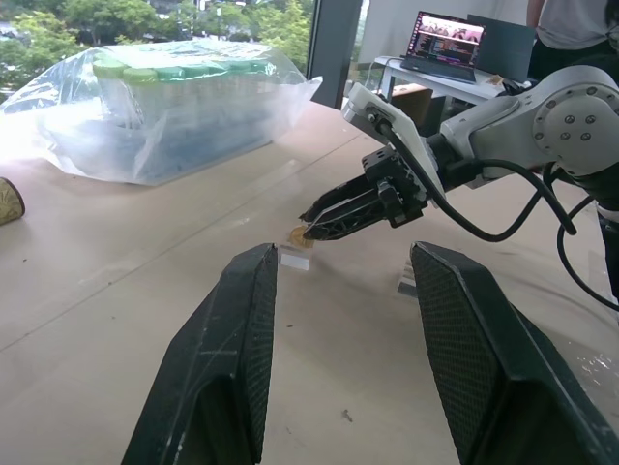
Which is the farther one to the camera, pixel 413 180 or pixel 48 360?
pixel 413 180

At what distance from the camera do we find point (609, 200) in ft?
0.90

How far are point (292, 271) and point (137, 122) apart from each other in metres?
0.24

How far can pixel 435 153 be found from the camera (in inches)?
11.52

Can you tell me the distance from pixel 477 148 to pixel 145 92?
336mm

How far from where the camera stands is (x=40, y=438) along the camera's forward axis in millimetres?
199

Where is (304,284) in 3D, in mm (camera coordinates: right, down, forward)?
(-4, 43, 329)

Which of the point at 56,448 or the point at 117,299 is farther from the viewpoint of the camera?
the point at 117,299

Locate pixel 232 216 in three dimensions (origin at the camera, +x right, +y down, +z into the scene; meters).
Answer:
(-0.081, -0.019, 0.408)

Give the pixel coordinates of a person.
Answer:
(580, 23)

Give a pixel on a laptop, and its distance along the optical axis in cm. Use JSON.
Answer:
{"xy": [448, 38], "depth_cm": 146.6}

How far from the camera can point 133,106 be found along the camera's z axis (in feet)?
1.32

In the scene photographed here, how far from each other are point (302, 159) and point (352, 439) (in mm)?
405

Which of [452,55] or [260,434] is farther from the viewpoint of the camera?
[452,55]

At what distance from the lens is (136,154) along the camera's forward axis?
41.9cm

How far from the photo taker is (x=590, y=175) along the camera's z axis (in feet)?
0.88

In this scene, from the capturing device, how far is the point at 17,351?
0.24 metres

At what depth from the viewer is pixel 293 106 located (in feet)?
1.89

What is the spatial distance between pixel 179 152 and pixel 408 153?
0.30m
